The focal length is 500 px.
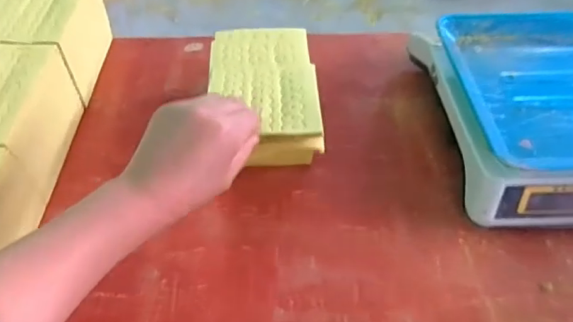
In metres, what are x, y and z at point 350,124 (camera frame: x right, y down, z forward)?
(0.081, -0.048, 0.653)

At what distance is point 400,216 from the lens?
1.839 feet

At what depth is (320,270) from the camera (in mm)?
514

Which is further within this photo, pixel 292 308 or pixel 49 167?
pixel 49 167

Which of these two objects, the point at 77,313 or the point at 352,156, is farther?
the point at 352,156

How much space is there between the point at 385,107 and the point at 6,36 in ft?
1.598

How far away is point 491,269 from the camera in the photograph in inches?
20.62

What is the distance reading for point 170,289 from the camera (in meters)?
0.494

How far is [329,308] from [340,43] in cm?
42.3

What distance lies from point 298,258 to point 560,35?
0.409 meters

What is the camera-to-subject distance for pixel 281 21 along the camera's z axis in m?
2.228

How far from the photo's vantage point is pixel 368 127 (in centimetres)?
65.2

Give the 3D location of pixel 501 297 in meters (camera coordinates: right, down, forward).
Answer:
(0.208, 0.133, 0.505)

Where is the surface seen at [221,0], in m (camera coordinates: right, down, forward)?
(-0.314, -0.766, 2.344)

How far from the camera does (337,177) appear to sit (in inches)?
23.54

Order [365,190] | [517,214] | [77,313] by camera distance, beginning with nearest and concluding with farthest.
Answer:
[77,313] < [517,214] < [365,190]

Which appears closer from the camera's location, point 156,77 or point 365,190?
point 365,190

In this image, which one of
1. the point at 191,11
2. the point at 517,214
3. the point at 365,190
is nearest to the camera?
the point at 517,214

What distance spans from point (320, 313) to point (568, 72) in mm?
381

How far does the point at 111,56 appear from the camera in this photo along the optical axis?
72.9cm

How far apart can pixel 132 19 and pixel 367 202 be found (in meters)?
1.875

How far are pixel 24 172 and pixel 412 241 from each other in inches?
16.39

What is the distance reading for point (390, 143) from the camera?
0.635m
